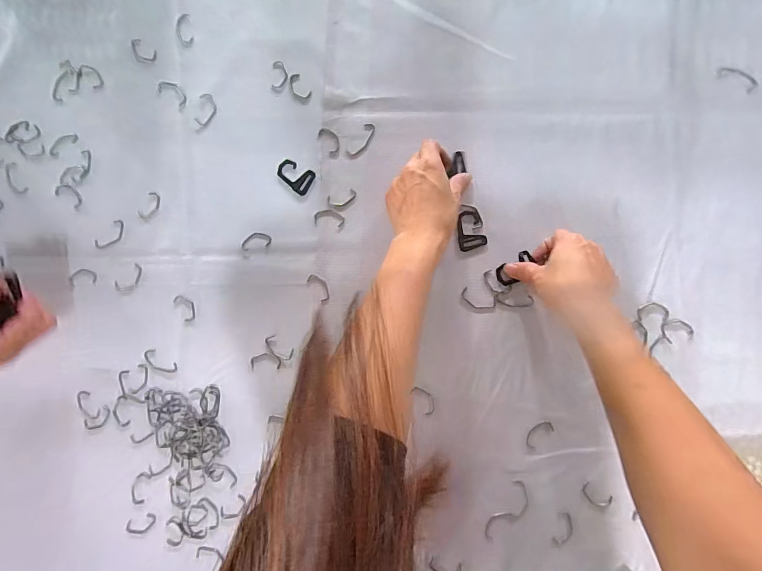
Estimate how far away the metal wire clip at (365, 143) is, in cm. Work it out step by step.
Edges: (373, 124), (349, 158)
Actual span ~ 4.7 cm
Span in the image = sqrt((373 - 349)**2 + (158 - 124)**2) = 42 px
Focal length ~ 400 px
Depth = focal length * actual span / span in the image = 400 * 4.7 / 42 = 44.8 cm
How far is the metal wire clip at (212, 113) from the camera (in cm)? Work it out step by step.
Edges: (208, 93), (201, 129)
Actual span ~ 4.3 cm
Span in the image = sqrt((208 - 201)**2 + (129 - 93)**2) = 37 px
Depth = focal length * actual span / span in the image = 400 * 4.3 / 37 = 46.5 cm
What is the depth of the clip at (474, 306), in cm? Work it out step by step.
Edges: (460, 295), (495, 307)
Actual span ~ 4.1 cm
Span in the image = sqrt((495 - 460)**2 + (307 - 295)**2) = 37 px
Depth = focal length * actual span / span in the image = 400 * 4.1 / 37 = 44.3 cm
